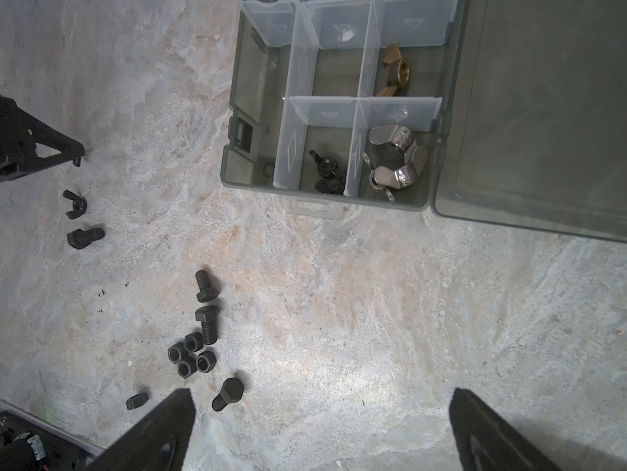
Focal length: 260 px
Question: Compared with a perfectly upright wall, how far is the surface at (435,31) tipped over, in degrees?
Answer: 1

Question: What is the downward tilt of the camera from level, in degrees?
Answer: 72

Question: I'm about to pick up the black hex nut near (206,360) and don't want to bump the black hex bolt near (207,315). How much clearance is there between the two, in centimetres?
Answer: 1.2

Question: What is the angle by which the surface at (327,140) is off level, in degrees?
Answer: 0

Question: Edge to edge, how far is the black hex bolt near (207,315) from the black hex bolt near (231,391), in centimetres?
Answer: 4.3

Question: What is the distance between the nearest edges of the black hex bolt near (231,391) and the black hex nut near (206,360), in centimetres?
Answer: 2.5

